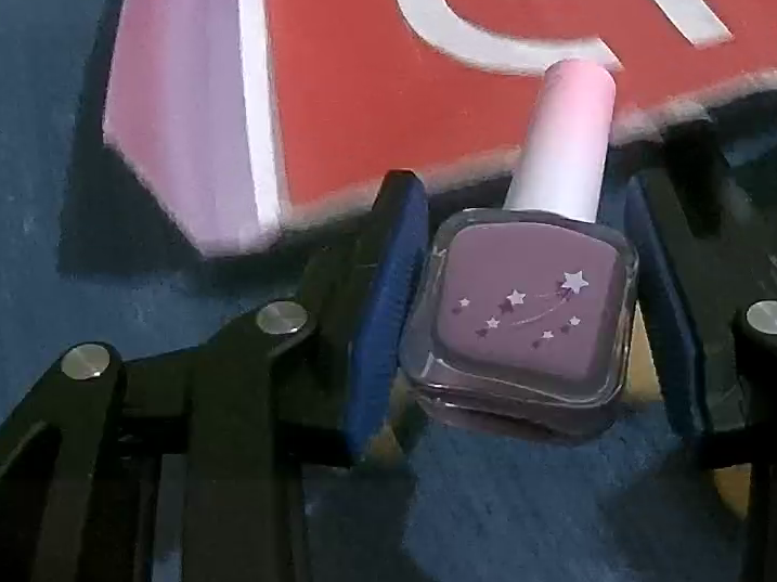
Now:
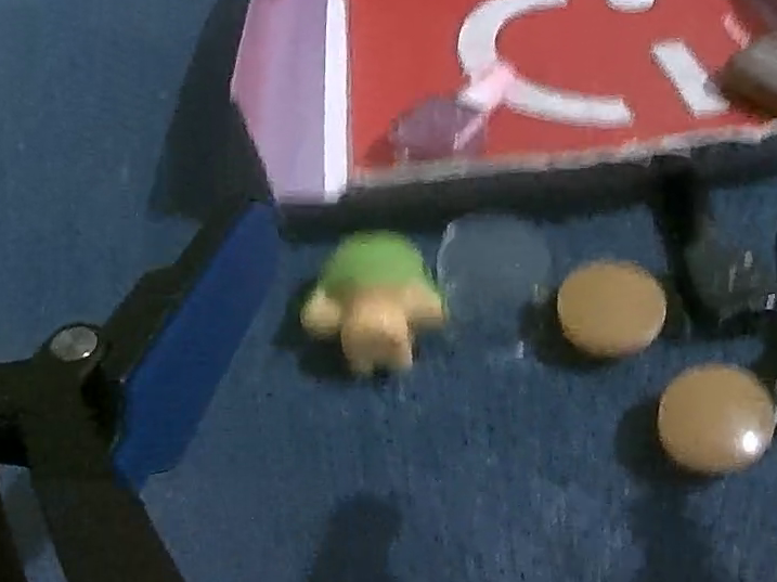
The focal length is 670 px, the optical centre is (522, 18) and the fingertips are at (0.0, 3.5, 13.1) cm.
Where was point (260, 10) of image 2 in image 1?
out of view
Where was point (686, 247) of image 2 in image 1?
[712, 235]
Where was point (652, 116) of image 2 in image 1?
[642, 56]
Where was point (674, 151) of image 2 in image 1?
[687, 116]
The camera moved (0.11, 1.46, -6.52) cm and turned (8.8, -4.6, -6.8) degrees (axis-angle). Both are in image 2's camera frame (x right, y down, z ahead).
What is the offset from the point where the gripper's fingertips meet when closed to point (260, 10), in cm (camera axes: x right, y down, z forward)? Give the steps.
Match in image 1: out of view, so can't triangulate
Depth ≈ 27.5 cm
Right of the camera ≈ -11.4 cm
Down from the camera ≈ -0.4 cm
From the fingertips = (right, down, depth) − fingertips = (-11.4, -0.4, 27.5) − (0.0, 3.5, 13.1) = (-11.4, -3.9, 14.4) cm
Between the fingers? no
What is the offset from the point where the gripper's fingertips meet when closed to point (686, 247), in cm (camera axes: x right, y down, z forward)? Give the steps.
Match in image 1: (712, 235)
Lens distortion: large, but it has little effect on this depth
Corrected for the turn = (712, 235) rotated by (-8.8, 4.6, 6.8) degrees = (751, 390)
Shift in y = 390 − 247 = 143 px
Pixels from centre = 390 − 18 = 372 px
Depth = (focal length × move down − pixels from centre × move ahead) ÷ shift = (670 × 1.46 − 372 × (-6.52)) ÷ 143 = (978.2 − (-2425.44)) ÷ 143 = 3403.64 ÷ 143 = 23.8 cm
Right of the camera ≈ 6.2 cm
Down from the camera ≈ 8.7 cm
From the fingertips = (right, down, depth) − fingertips = (6.2, 8.7, 23.8) − (0.0, 3.5, 13.1) = (6.2, 5.2, 10.7) cm
Between the fingers? no
